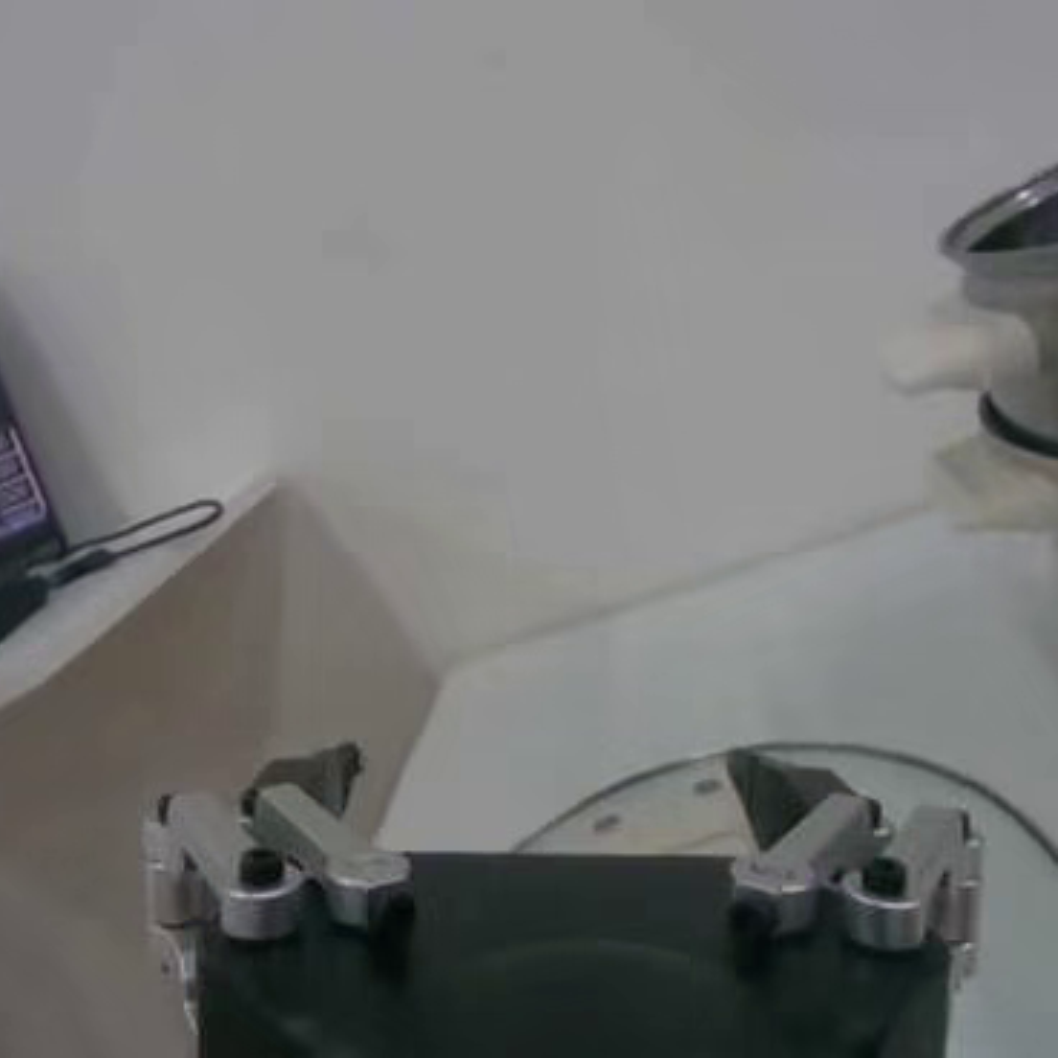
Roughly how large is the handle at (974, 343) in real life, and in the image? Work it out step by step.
Physical span: about 5.2 cm
Edge pixels: (885, 348), (1035, 341)
Span in pixels = sqrt((1035 - 885)^2 + (348 - 341)^2) = 150 px
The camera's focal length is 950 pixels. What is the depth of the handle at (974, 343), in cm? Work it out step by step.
Depth = focal length * physical span / span in pixels = 950 * 5.2 / 150 = 32.9 cm
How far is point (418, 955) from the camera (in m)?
0.14
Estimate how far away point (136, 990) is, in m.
0.94
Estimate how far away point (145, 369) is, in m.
0.73
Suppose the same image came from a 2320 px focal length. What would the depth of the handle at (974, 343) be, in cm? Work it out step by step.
Depth = focal length * physical span / span in pixels = 2320 * 5.2 / 150 = 80.4 cm
